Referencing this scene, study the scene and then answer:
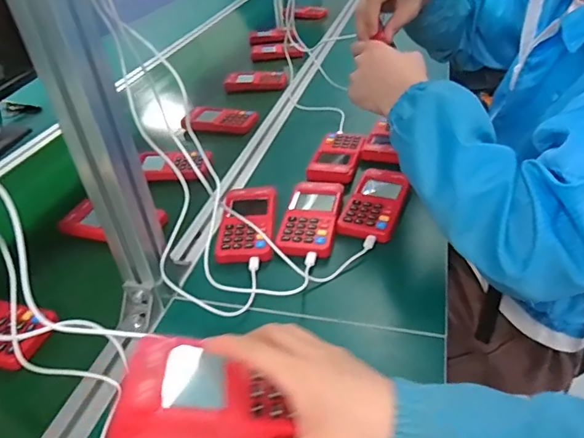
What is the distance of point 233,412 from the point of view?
0.31 metres

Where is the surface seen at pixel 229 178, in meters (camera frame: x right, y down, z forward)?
(-0.102, -0.067, 0.760)

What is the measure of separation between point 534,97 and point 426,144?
0.25 m

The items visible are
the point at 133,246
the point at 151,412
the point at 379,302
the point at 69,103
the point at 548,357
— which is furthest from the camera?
the point at 548,357

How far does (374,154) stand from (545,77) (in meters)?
0.26

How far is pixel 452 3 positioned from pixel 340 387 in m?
0.67

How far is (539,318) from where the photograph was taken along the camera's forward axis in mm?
676

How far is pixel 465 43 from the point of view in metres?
0.84

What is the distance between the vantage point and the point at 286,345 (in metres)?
0.33

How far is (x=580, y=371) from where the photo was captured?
0.72 meters

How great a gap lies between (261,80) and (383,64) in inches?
22.01

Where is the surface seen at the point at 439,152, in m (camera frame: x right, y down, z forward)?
(0.148, -0.067, 0.469)

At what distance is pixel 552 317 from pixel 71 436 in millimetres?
623

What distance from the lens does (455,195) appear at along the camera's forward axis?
458mm

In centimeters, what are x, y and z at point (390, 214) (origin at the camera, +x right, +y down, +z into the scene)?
(12.5, -0.6, 59.4)

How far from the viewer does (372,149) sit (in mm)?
749

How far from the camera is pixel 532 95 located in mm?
625

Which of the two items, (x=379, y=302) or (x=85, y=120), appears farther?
(x=379, y=302)

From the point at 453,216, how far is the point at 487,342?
345 mm

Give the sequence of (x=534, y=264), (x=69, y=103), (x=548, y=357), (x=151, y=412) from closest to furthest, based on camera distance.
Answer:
(x=151, y=412) → (x=69, y=103) → (x=534, y=264) → (x=548, y=357)

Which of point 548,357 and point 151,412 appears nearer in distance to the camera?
point 151,412

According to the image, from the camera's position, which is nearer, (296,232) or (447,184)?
(447,184)

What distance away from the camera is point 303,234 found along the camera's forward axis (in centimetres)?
57.7
